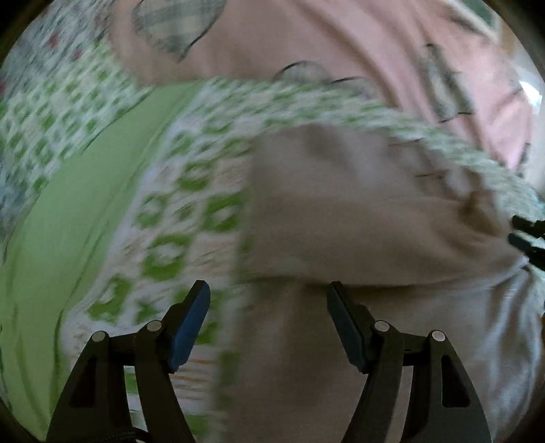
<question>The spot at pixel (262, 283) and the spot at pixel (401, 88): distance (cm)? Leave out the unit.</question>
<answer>46.8</answer>
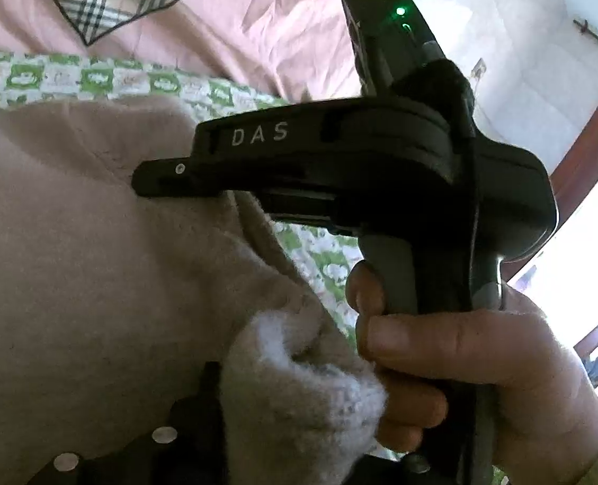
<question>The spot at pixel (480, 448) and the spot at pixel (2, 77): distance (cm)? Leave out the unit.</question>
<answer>44.7</answer>
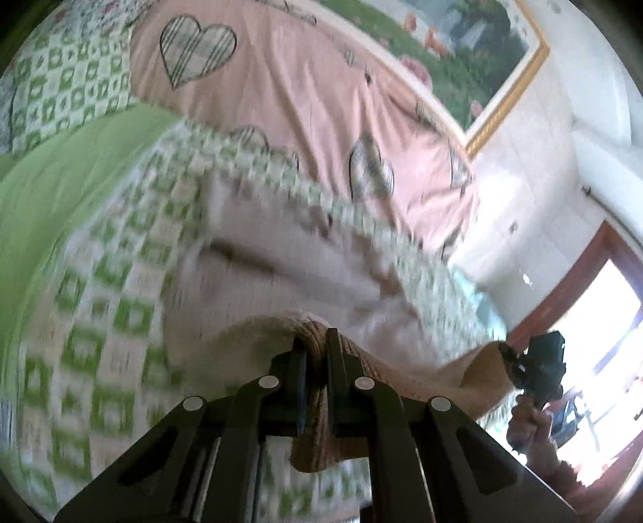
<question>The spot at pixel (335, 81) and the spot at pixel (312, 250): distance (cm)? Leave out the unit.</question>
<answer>44.8</answer>
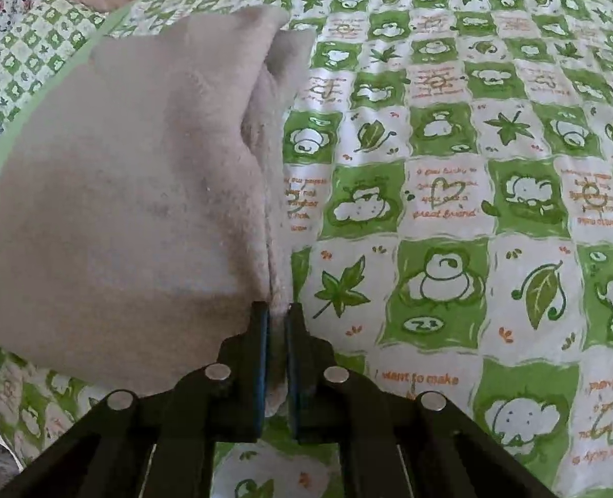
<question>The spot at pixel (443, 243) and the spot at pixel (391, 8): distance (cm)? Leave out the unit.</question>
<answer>25.1</answer>
